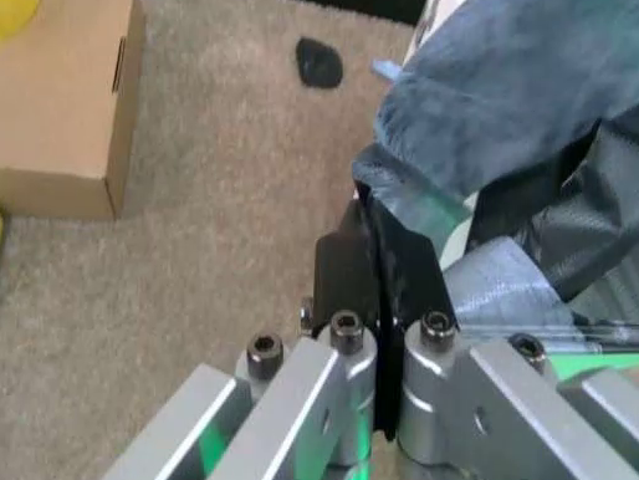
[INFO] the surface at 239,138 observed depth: 439mm
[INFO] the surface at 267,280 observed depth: 394mm
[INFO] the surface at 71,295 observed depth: 344mm
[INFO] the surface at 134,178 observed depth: 394mm
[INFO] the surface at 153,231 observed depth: 381mm
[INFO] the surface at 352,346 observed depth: 91mm
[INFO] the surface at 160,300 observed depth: 362mm
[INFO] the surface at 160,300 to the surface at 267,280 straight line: 97mm
